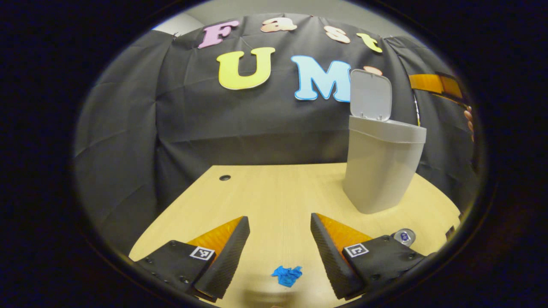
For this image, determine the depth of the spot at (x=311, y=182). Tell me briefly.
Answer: The spot at (x=311, y=182) sits about 55.3cm away.
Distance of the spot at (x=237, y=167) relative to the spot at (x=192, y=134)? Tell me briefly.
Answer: roughly 37.0cm
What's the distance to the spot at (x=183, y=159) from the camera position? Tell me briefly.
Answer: Maybe 78.1cm.
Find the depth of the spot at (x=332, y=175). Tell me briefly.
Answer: Estimated at 59.8cm.
